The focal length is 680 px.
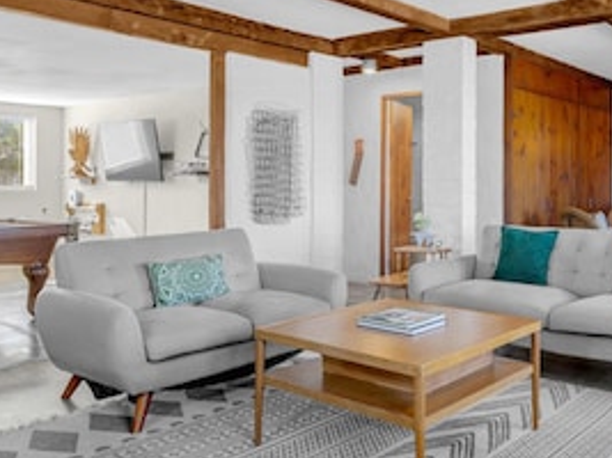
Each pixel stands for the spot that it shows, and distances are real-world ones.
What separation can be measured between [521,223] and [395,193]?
4.91 ft

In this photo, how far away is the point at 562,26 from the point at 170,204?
568 cm

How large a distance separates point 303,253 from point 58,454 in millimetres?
3414

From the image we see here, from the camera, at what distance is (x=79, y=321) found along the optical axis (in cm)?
341

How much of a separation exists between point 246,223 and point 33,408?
2483 mm

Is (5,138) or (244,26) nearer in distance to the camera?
(244,26)

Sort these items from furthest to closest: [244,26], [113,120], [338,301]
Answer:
[113,120]
[244,26]
[338,301]

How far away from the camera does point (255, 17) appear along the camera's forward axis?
18.1 feet

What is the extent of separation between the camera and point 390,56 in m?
6.78

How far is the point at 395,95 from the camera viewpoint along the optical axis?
7054 millimetres

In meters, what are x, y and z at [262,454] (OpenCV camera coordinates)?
(-0.16, 0.93, 2.95)

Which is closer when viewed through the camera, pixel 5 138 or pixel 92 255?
pixel 92 255

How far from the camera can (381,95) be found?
716 centimetres

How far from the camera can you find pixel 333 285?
4.21 metres

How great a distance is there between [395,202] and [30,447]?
15.4ft

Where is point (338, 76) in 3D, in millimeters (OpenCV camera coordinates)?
(337, -1463, 6415)

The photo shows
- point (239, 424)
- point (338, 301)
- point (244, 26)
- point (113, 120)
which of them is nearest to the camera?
point (239, 424)

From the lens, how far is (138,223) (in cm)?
941

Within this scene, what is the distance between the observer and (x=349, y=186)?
752 centimetres

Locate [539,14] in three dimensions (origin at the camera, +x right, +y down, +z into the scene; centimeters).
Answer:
(174, -159, 471)

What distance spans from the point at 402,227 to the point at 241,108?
2.48 m

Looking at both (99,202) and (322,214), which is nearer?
(322,214)

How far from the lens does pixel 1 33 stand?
6.04 m
